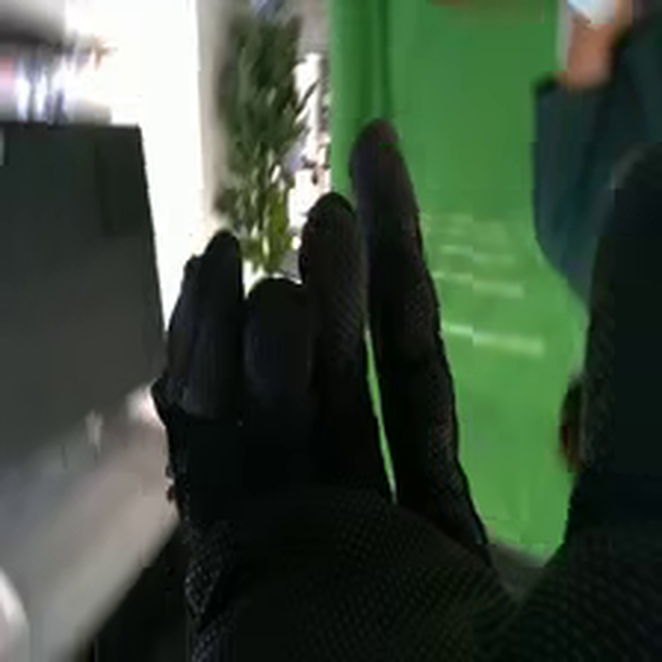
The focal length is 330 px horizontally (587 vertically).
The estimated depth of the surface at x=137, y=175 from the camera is 0.71 m.
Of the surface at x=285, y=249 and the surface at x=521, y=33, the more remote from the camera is the surface at x=285, y=249.
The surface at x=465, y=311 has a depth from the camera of 1.38 m.
